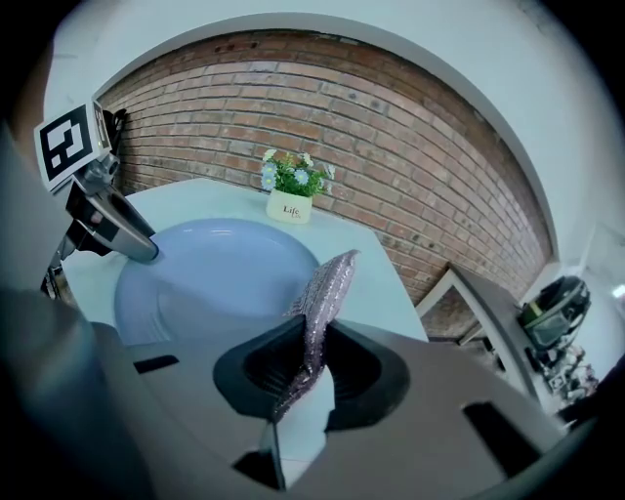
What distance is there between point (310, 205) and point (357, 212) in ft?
0.854

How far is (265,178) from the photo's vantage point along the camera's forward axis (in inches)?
11.56

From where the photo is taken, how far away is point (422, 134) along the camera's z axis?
0.394m

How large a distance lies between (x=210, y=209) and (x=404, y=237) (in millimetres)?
719

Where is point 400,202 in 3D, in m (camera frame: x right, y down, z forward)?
(0.345, -0.180, 0.529)

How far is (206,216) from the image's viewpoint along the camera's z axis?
29.1cm

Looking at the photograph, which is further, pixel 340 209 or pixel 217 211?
pixel 340 209

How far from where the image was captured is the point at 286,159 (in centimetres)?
29.8

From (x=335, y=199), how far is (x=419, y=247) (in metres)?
0.454

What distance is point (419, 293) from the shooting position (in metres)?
0.741

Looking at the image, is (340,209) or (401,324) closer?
(401,324)

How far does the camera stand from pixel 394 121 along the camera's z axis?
392mm

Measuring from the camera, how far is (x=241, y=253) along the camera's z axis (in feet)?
0.717

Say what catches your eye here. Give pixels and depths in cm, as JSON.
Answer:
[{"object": "scrubber", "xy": [322, 294], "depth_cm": 10.1}, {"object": "plate", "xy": [216, 277], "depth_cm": 16.9}]

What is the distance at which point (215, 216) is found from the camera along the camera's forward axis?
0.301m

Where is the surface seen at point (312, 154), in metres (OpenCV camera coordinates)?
(-0.009, -0.337, 0.484)

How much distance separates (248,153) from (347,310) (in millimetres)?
624

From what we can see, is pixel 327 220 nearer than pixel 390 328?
No
